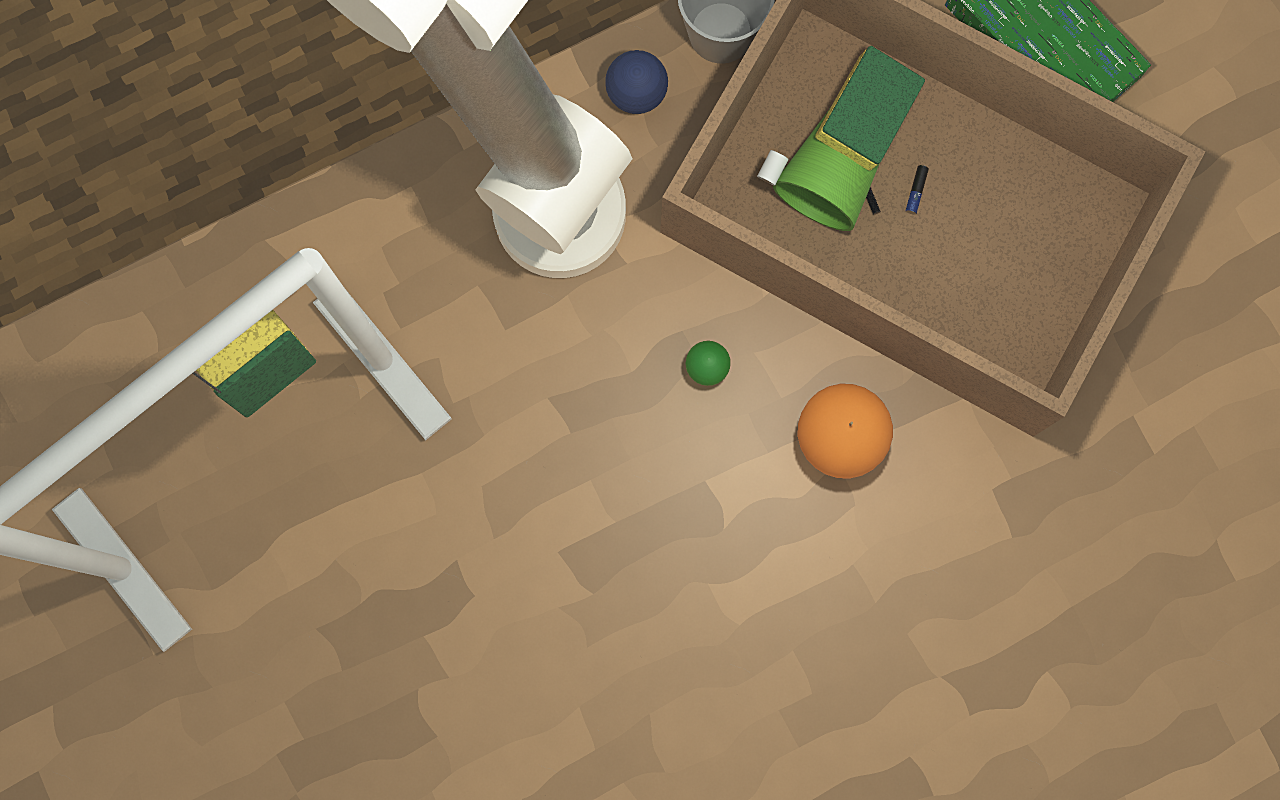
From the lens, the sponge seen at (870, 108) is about 1.56 m away.
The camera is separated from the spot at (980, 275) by 1.64 m.
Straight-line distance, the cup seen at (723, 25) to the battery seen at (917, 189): 0.23 m.
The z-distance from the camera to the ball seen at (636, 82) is 1.62 m.
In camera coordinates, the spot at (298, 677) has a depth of 1.59 m.
